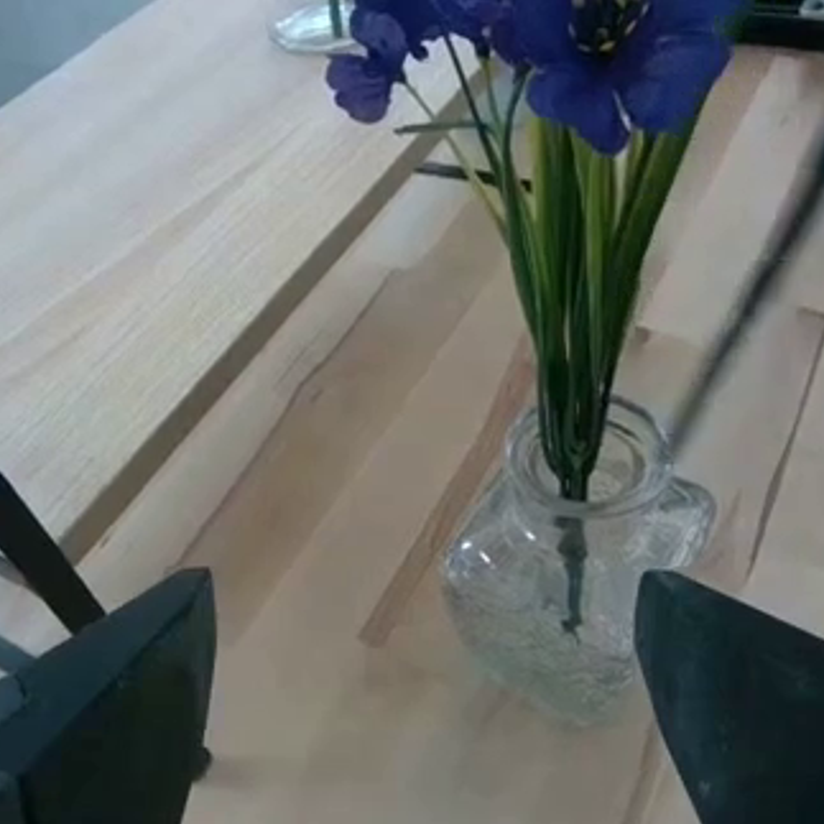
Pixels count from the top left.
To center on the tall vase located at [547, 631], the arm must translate right.
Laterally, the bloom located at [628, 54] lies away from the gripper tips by 3.4 cm right.
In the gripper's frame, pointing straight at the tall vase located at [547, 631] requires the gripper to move down.
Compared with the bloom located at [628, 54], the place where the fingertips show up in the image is lower.
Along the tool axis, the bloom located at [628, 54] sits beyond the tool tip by 5.0 cm.
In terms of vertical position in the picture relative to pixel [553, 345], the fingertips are further down.
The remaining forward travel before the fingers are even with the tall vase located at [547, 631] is 11.4 cm.
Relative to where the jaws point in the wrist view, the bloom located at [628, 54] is 7.2 cm up.
